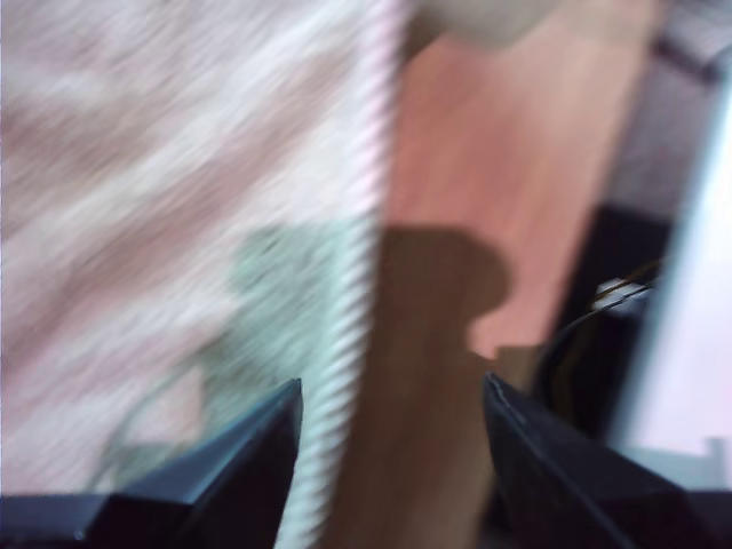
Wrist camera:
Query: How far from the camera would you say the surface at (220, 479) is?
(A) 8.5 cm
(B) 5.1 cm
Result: A
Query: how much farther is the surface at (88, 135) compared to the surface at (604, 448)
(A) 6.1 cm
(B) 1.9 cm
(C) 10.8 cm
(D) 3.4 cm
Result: C
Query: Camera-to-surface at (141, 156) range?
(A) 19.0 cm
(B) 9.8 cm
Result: A
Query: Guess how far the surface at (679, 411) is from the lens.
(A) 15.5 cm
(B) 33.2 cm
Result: A
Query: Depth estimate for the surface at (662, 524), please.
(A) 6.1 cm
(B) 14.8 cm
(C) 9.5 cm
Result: A
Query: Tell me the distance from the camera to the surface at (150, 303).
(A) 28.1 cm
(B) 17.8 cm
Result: B
